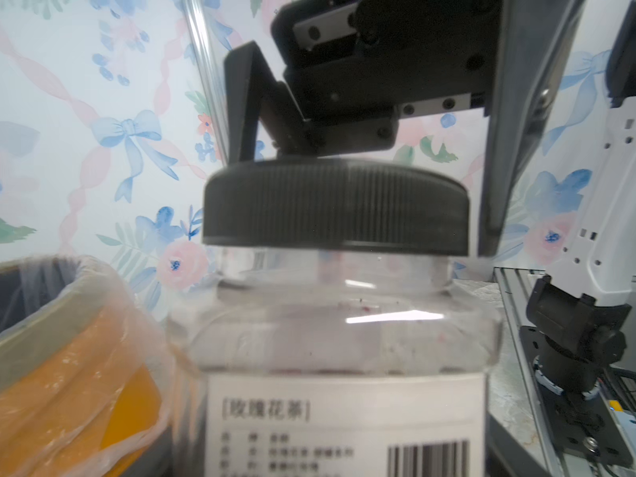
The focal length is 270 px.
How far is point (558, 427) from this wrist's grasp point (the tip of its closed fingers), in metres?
0.391

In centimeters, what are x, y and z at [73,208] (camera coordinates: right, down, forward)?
(-44.6, -5.2, 51.9)

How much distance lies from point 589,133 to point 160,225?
915 mm

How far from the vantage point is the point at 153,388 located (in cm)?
26.6

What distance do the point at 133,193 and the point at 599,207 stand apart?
778mm

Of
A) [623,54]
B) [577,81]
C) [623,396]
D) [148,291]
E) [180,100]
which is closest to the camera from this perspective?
[623,54]

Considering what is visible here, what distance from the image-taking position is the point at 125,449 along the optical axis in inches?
8.61

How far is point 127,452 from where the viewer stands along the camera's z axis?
0.729ft

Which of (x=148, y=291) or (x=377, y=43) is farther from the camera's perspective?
(x=148, y=291)

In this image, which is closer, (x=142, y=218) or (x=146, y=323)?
(x=146, y=323)

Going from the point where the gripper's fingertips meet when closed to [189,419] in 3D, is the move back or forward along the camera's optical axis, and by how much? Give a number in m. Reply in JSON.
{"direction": "back", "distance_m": 0.035}

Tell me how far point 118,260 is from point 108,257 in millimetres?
20

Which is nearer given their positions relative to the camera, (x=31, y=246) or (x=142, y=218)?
(x=31, y=246)

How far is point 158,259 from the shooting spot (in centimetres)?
65.9

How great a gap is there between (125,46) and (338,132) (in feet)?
2.248

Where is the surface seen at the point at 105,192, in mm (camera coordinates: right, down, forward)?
(-423, -86, 563)

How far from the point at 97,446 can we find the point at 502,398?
0.449 metres

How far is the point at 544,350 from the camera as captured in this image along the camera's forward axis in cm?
35.0

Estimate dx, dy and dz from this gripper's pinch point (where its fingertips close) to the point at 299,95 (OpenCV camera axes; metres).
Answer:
(-0.015, -0.120, 0.043)

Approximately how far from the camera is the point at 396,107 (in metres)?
0.125

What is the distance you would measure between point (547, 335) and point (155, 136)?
81.6cm

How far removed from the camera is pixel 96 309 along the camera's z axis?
22.3cm

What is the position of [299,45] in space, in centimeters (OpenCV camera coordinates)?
(-0.7, -7.6, 11.4)

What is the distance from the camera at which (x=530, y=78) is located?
69mm

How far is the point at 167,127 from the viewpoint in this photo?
0.671 metres

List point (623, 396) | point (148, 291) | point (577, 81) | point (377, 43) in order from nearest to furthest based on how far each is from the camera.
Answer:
1. point (377, 43)
2. point (623, 396)
3. point (577, 81)
4. point (148, 291)

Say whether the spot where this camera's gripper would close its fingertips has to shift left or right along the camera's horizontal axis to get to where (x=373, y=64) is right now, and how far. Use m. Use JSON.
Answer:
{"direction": "right", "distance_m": 0.017}
